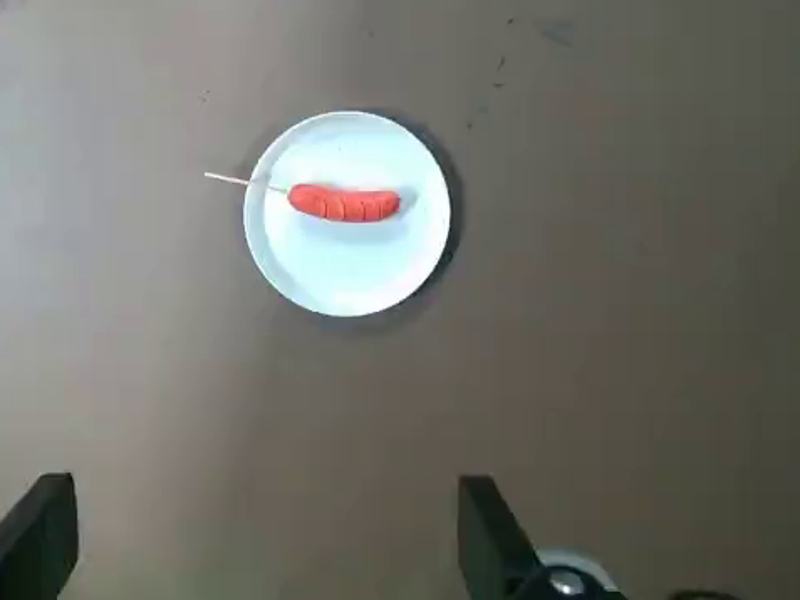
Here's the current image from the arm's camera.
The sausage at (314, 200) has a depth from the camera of 0.57 m.
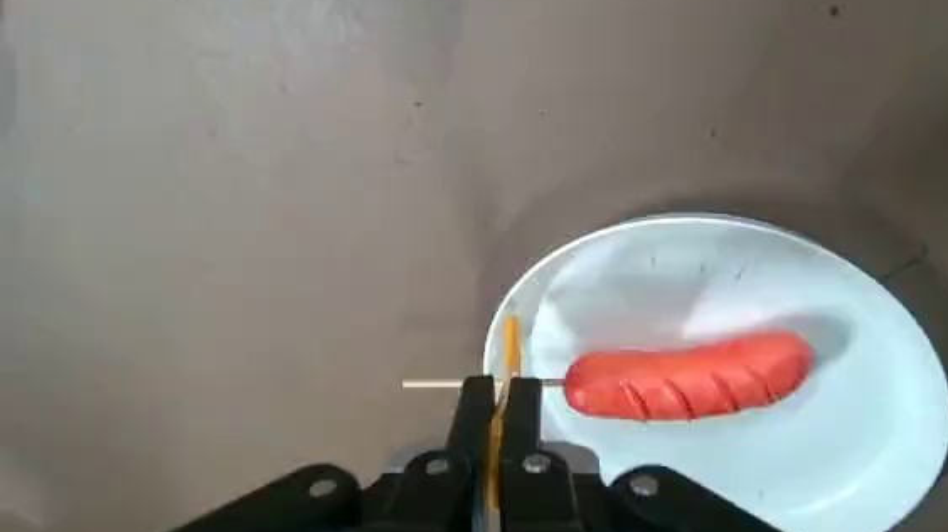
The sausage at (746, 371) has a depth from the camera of 0.25 m.
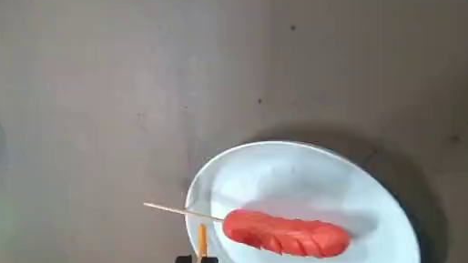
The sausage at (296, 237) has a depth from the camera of 0.26 m.
